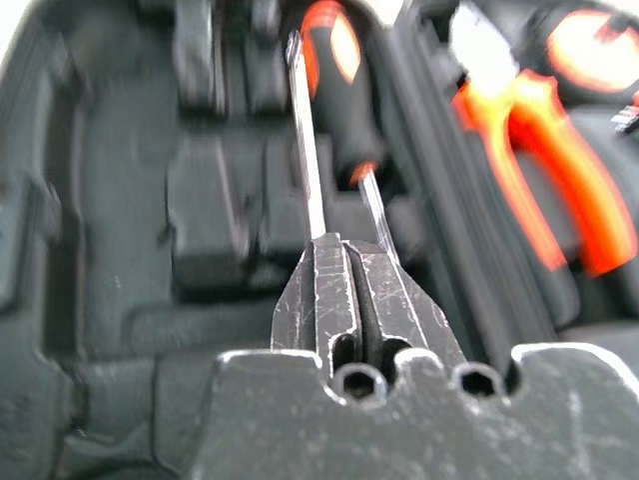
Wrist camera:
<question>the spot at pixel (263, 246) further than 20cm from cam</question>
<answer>no</answer>
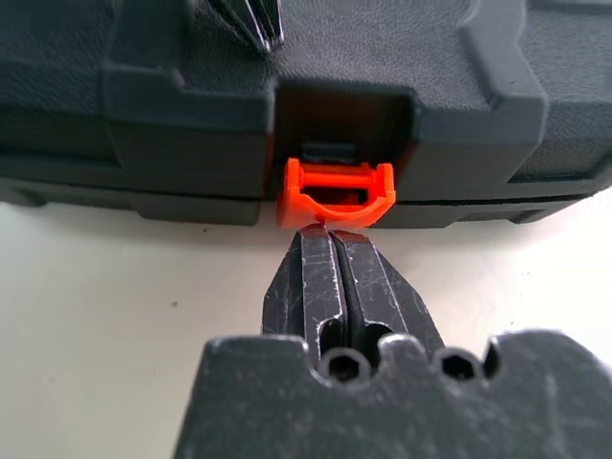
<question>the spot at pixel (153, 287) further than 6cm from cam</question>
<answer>yes</answer>
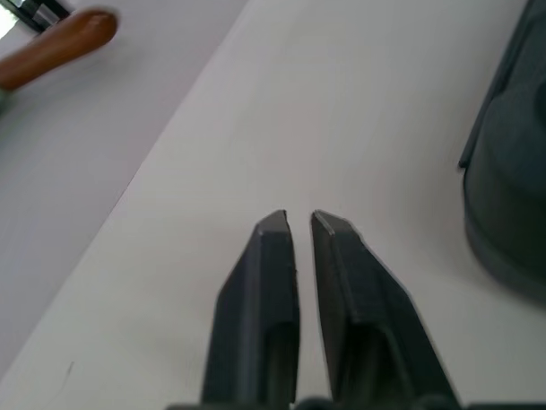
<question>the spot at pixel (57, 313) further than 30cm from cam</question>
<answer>no</answer>
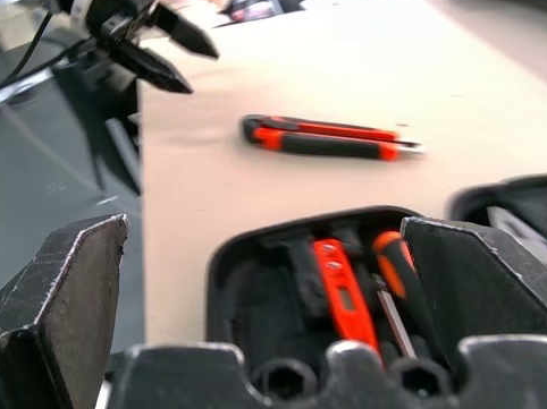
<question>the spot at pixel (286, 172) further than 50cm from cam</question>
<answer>no</answer>
